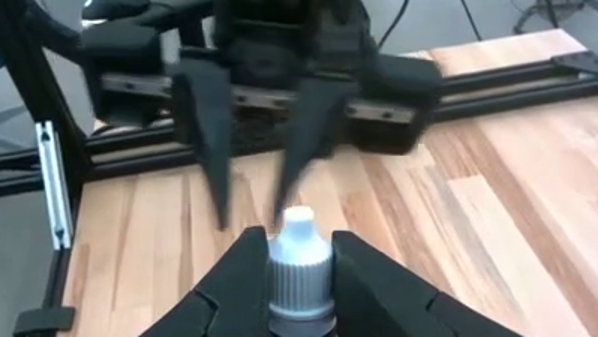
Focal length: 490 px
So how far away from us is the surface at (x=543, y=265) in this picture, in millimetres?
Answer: around 512 millimetres
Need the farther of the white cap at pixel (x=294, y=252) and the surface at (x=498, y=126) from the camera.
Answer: the surface at (x=498, y=126)
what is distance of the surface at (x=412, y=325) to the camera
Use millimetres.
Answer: around 66 millimetres
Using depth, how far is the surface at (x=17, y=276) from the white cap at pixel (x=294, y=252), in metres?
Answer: around 1.735 metres
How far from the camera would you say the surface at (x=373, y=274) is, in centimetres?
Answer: around 8.3 centimetres
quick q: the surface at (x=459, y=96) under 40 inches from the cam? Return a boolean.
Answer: true
